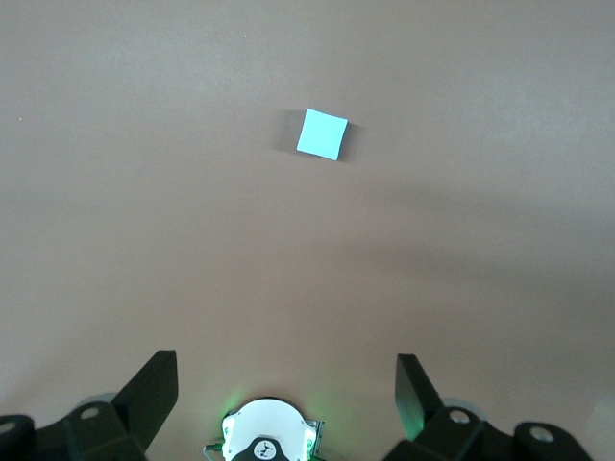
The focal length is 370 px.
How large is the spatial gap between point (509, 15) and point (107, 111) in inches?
24.62

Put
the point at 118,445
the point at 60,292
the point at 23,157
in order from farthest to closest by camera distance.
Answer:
the point at 60,292 > the point at 23,157 > the point at 118,445

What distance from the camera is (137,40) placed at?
1.825 feet

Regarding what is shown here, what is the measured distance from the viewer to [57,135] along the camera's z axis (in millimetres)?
599

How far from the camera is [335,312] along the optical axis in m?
0.671

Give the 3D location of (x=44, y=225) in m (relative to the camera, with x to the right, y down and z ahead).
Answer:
(-0.462, -0.016, 0.641)

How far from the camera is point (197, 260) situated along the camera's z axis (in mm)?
652

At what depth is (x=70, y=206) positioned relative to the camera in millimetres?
631

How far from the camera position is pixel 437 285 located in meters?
0.651

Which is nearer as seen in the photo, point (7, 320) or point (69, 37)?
point (69, 37)

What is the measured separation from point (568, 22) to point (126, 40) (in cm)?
65.1

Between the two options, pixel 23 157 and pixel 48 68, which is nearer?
pixel 48 68

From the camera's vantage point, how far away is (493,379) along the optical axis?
27.57 inches

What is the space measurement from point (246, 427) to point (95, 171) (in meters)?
0.530

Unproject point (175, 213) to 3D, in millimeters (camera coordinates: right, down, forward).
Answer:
(-229, -36, 629)

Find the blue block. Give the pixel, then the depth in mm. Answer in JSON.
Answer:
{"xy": [323, 132], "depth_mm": 525}

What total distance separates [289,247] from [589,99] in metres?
0.519

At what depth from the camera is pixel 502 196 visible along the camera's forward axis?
0.605 m
